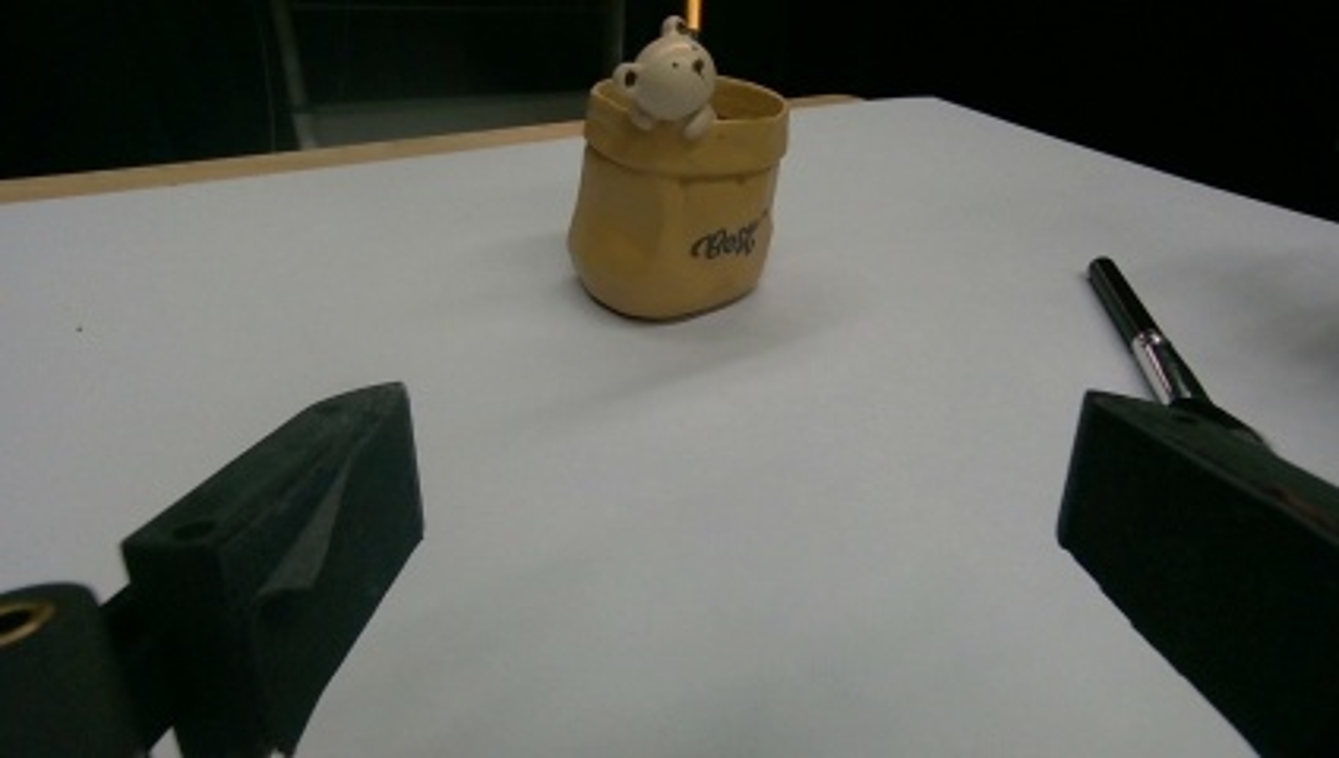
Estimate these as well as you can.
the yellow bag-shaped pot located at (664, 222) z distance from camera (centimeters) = 24.6
